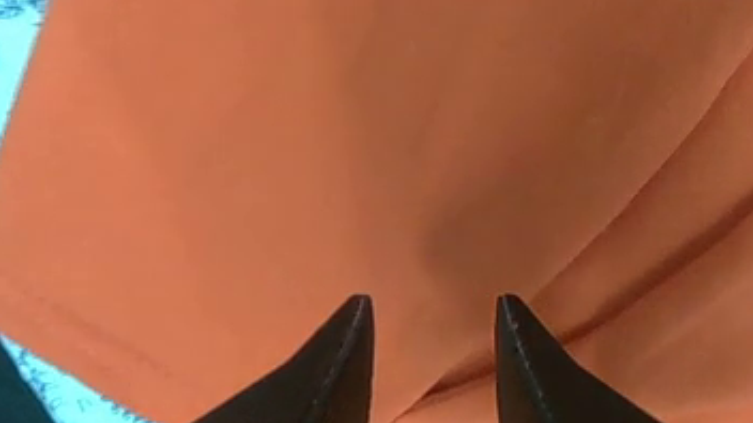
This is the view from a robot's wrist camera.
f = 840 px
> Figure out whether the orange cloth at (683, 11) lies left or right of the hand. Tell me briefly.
Hmm, right.
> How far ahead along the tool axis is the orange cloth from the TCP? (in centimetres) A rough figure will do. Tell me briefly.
Still 2 cm.
